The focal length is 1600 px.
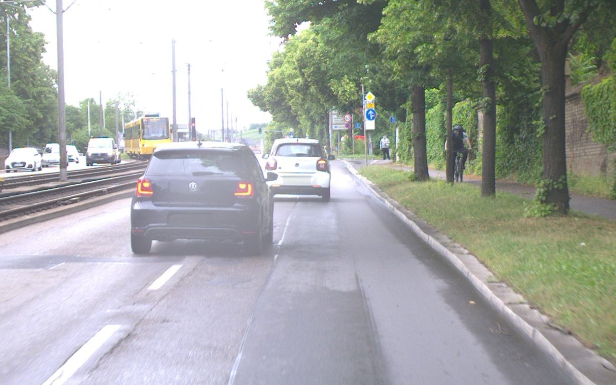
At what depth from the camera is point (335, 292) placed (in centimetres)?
1510

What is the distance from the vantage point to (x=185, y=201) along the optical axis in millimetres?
19306

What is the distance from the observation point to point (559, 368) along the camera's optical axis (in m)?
10.4

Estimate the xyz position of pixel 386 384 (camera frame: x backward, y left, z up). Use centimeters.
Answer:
(-969, -48, -115)

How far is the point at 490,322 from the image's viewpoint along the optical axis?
12.5 metres

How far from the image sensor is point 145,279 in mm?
16233

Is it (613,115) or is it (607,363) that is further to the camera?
(613,115)

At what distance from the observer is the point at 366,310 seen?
13682mm

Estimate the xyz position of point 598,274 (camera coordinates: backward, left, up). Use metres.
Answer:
(-14.61, -2.65, -0.75)

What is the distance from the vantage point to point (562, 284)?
13.9m

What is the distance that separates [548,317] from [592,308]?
369 mm

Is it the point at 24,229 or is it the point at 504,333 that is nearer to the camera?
the point at 504,333

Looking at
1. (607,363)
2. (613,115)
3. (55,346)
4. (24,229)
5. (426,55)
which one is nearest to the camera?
(607,363)

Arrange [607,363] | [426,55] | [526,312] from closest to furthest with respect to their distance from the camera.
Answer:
1. [607,363]
2. [526,312]
3. [426,55]

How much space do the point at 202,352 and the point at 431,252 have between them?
30.8 feet

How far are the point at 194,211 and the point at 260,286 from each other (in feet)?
11.2

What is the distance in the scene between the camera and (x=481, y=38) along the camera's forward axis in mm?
37400

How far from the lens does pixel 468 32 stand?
3779cm

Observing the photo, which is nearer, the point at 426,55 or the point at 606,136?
the point at 606,136

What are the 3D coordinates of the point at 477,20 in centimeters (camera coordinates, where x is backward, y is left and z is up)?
(-3333, -354, 356)

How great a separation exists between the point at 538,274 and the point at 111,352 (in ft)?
18.0

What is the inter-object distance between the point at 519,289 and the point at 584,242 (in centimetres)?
441

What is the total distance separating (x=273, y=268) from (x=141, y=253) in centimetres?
214
